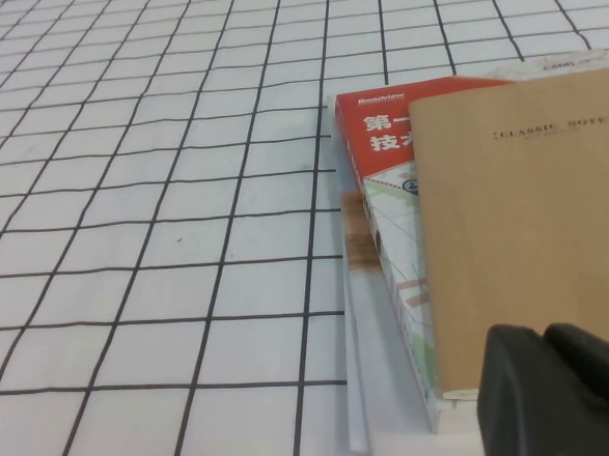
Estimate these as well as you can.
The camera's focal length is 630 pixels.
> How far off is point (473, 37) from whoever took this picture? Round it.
50 cm
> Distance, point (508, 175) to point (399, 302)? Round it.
9 cm
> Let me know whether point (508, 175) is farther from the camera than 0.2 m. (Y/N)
Y
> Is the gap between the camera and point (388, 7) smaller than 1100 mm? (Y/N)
Y
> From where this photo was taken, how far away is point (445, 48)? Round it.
49 cm
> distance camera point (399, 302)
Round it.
26 cm
